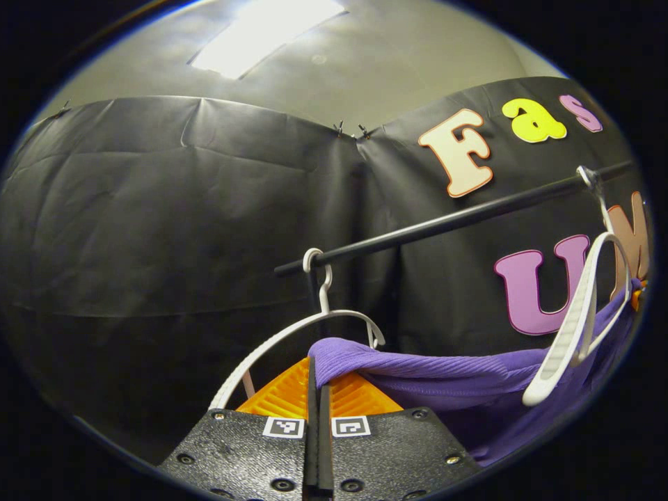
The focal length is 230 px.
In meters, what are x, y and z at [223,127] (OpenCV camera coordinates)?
(-0.284, -0.373, 0.453)

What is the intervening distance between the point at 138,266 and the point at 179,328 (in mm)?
124

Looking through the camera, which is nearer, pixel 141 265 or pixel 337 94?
pixel 141 265

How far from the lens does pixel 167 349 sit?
22.7 centimetres

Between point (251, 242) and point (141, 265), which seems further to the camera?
point (251, 242)

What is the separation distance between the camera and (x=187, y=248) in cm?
30.2

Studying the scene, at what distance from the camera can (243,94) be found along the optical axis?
58.5cm

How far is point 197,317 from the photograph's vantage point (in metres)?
0.28

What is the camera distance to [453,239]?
2.033ft

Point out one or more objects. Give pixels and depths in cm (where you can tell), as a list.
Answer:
- ceiling light (264, 31)
- purple ribbed garment (444, 383)
- white hanger (577, 327)
- black rail (465, 217): 17.9 cm

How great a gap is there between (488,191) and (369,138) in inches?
24.97

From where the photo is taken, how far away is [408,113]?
75.8 centimetres

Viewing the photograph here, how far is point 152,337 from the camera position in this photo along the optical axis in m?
0.22

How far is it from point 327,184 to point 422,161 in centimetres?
38.0

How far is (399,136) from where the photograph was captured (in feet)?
2.60

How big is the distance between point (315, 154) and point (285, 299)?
537 millimetres

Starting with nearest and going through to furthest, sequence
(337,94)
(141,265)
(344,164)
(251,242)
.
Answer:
(141,265), (251,242), (344,164), (337,94)

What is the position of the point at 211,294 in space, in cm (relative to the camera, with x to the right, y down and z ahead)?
(-18.9, 7.8, 30.4)
